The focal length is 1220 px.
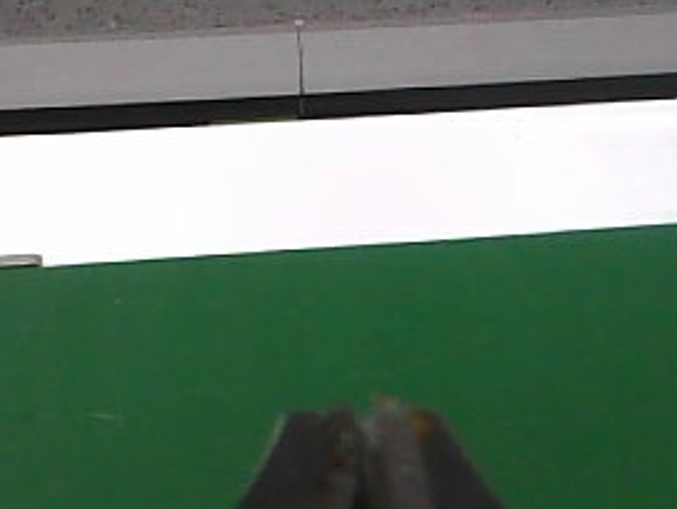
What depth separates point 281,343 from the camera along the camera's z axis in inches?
15.76

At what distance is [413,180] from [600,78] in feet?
0.39

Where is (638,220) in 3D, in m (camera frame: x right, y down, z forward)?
(0.132, -0.015, 0.537)

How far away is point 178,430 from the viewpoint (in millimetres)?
375

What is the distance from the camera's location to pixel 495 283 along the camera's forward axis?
16.40 inches

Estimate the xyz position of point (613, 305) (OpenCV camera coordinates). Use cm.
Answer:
(9.1, 1.7, 40.6)

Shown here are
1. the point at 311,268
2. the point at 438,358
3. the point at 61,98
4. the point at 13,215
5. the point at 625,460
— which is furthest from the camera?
the point at 61,98

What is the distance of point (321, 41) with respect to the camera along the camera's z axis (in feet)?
1.90

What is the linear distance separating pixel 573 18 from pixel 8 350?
31.2 centimetres

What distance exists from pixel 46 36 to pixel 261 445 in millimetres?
269

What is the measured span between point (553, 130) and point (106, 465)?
0.999ft

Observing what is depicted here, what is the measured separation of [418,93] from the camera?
1.991 feet

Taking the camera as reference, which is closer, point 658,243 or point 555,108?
point 658,243

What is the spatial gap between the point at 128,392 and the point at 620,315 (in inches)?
6.35

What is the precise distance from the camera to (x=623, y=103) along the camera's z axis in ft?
1.98

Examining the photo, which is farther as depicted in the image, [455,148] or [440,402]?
[455,148]

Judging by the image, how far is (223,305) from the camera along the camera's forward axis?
1.357 ft

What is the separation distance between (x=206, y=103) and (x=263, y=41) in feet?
0.16

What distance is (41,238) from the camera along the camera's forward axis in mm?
541

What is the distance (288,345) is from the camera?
0.40 meters

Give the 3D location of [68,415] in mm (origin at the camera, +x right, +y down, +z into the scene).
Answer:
(-83, 50, 382)

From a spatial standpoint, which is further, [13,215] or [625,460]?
[13,215]

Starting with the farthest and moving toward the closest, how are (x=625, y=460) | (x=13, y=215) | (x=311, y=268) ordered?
1. (x=13, y=215)
2. (x=311, y=268)
3. (x=625, y=460)
